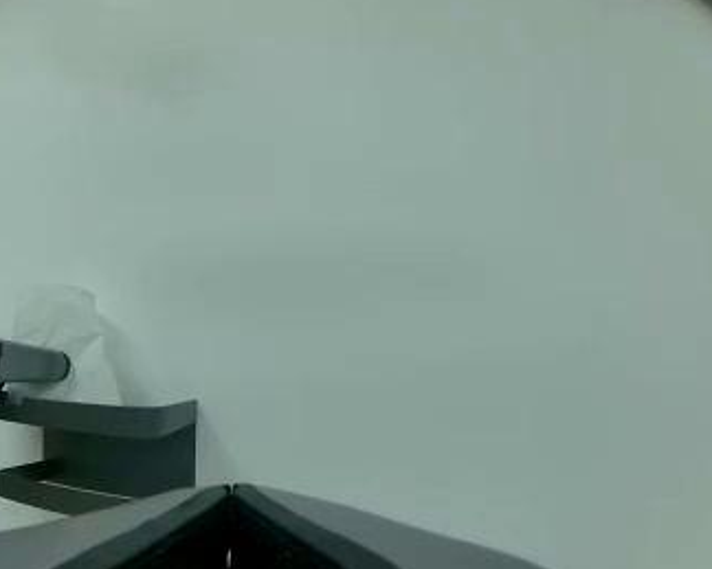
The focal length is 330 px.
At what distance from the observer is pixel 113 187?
299 mm

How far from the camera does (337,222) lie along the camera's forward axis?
1.074 feet

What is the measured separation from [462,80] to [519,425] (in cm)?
38.7

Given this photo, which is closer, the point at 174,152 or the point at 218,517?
the point at 218,517

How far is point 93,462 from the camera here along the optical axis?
0.23 metres

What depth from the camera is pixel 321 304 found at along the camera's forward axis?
0.31 m

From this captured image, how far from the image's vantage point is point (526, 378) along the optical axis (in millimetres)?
329

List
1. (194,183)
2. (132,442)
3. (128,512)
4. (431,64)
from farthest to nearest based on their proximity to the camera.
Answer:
(431,64)
(194,183)
(132,442)
(128,512)

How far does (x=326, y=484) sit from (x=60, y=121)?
1.805 feet

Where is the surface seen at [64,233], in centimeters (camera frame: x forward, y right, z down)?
(27.6, -31.3, -6.9)

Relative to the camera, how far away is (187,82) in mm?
350

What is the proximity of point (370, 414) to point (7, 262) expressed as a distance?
448 mm

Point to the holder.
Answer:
(115, 444)

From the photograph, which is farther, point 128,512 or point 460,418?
point 460,418

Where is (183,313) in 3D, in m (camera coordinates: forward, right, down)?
(0.284, -0.161, 0.025)

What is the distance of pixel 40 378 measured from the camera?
6.37 inches

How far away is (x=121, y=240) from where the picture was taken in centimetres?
28.6

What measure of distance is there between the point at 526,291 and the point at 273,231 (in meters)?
0.26
